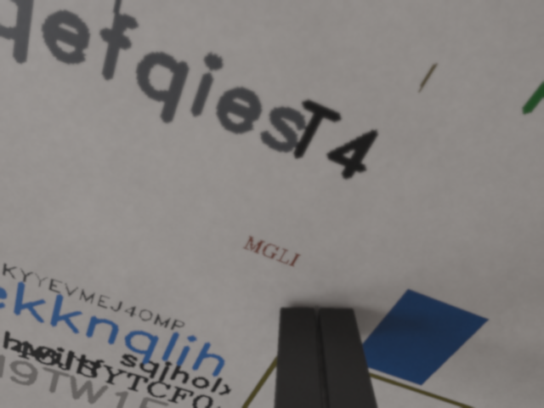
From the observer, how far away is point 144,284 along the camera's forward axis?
0.329 feet

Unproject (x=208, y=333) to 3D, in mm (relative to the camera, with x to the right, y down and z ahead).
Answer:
(-15, 31, 108)

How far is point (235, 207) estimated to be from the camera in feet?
0.29

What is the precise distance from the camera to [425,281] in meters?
0.10

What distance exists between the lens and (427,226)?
88mm

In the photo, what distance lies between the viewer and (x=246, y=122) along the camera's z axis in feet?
0.26

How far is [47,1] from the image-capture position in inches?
2.71

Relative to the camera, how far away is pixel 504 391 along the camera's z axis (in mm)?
114

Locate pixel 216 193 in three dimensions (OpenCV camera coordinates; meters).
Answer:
(-0.011, -0.002, 0.086)

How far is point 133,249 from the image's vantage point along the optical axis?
9.5 cm

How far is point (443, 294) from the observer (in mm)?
97

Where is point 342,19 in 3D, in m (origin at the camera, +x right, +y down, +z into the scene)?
(0.011, -0.028, 0.068)
